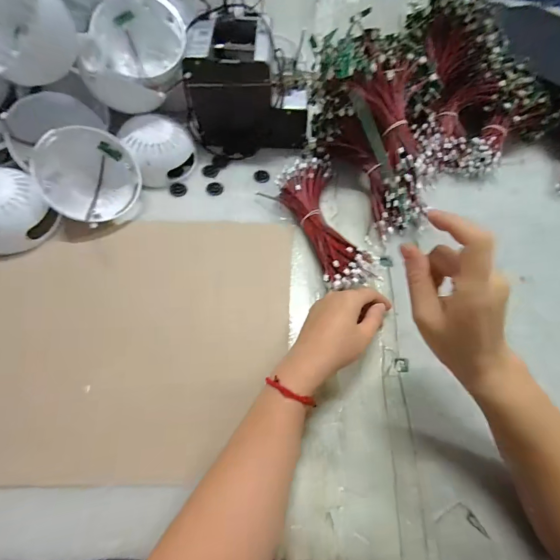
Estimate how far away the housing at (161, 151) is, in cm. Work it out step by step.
Opposite edges: (141, 114), (177, 181)
Real size ≈ 11.2 cm
Size in pixels = √((177 − 141)² + (181 − 114)²) = 76 px
Focal length ≈ 330 px
Depth = focal length × real size ÷ size in pixels = 330 × 11.2 ÷ 76 = 48.6 cm
